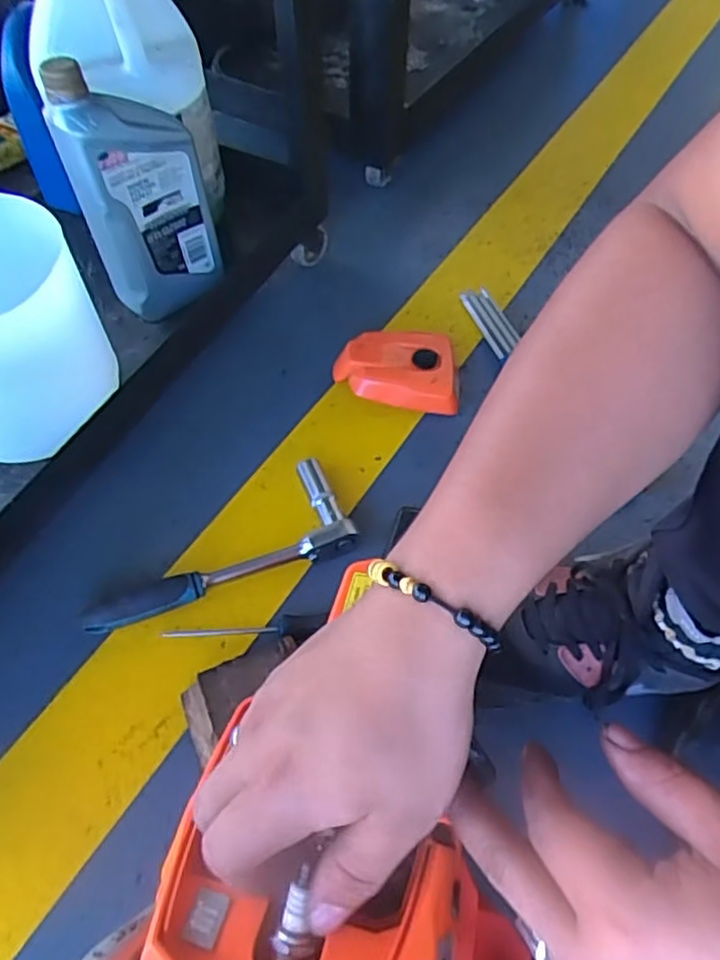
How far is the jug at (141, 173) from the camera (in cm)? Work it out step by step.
Endpoints: (65, 56), (168, 316)
Actual span ≈ 25.1 cm
Apparent span = √((168 − 65)² + (316 − 56)²) = 280 px
Focal length ≈ 660 px
Depth = focal length × actual span / apparent span = 660 × 25.1 / 280 = 59.2 cm
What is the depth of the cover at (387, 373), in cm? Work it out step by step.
Endpoints: (333, 366), (457, 375)
Actual span ≈ 13.3 cm
Apparent span = √((457 − 333)² + (375 − 366)²) = 124 px
Depth = focal length × actual span / apparent span = 660 × 13.3 / 124 = 70.8 cm
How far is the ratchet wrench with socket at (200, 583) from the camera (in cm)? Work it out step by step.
Endpoints: (91, 632), (321, 469)
Actual span ≈ 24.7 cm
Apparent span = √((321 − 91)² + (632 − 469)²) = 282 px
Depth = focal length × actual span / apparent span = 660 × 24.7 / 282 = 57.8 cm
